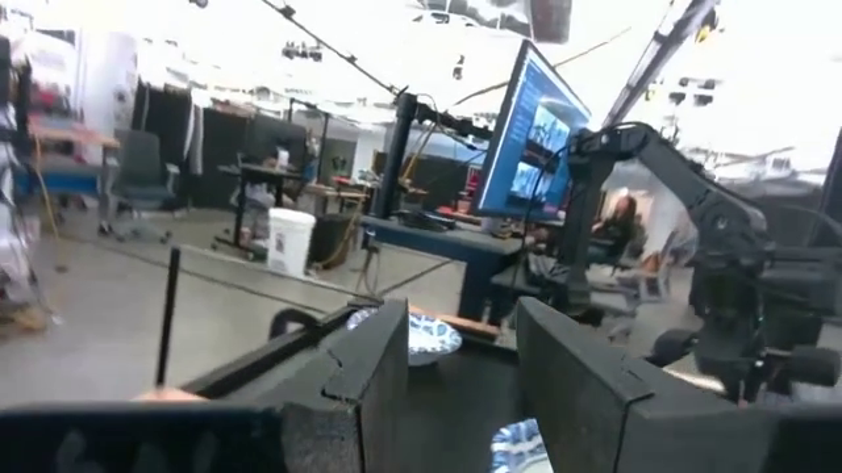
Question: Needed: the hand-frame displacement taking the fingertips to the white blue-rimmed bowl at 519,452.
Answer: From the current fingertip position, the white blue-rimmed bowl at 519,452 is reached by moving 0.09 m right, 0.30 m down and 0.24 m forward.

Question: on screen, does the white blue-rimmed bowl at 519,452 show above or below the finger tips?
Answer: In the photo, the white blue-rimmed bowl at 519,452 is below the finger tips.

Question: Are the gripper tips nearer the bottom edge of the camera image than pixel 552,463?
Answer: No.

